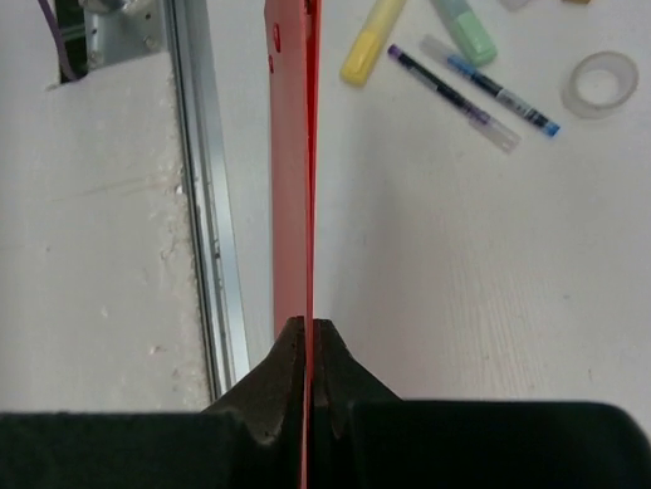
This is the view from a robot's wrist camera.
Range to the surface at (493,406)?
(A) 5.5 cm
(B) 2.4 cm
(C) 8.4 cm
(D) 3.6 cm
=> (D) 3.6 cm
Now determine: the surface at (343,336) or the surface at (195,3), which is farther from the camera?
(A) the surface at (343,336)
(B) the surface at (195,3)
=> (B) the surface at (195,3)
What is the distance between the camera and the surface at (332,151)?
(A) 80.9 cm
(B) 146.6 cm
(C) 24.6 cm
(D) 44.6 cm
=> (D) 44.6 cm
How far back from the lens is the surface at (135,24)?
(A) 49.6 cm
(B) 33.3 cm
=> (A) 49.6 cm
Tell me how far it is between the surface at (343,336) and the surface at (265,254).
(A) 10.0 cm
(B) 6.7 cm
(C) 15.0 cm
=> (A) 10.0 cm
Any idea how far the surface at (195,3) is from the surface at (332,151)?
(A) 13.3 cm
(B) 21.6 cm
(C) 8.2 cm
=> (B) 21.6 cm
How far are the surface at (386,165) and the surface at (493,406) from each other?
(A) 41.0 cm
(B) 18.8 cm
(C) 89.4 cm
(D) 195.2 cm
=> (A) 41.0 cm
